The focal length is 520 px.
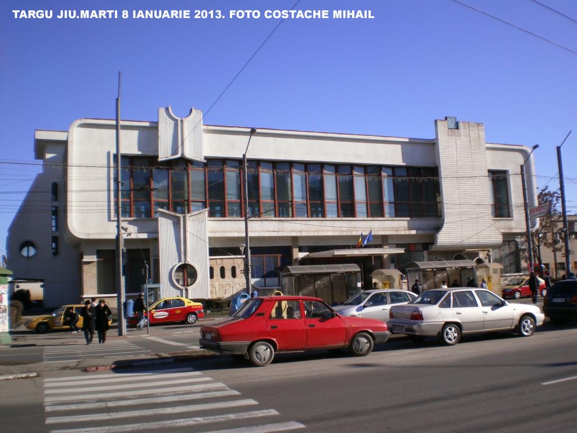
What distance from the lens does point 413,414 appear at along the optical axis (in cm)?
724

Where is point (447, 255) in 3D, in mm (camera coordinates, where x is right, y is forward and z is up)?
(13004, 42812, -3153)

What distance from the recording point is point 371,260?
4094cm

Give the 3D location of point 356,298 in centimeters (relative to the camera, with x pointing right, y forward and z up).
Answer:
(231, 1770, -277)

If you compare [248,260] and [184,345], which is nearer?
[184,345]

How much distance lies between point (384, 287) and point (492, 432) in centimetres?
2761

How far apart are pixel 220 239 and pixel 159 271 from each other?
4.84 meters

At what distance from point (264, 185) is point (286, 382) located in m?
28.9

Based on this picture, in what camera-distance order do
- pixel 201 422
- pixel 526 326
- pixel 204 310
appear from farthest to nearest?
pixel 204 310, pixel 526 326, pixel 201 422

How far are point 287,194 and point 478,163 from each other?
16.7 meters

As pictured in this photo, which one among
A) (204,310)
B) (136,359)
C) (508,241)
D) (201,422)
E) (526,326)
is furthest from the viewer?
(508,241)

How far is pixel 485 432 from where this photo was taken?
6359mm

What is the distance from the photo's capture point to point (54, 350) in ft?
60.6

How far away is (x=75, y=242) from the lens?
1438 inches

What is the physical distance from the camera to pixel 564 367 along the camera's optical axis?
33.3 ft

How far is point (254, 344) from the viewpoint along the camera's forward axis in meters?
11.5

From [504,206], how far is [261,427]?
141 ft

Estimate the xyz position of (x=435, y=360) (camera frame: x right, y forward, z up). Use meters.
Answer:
(3.28, 11.70, -3.21)

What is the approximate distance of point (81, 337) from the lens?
2369cm

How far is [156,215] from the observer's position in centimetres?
3559

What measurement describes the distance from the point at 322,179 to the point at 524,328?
25.7 meters

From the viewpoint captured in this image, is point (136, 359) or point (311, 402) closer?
point (311, 402)
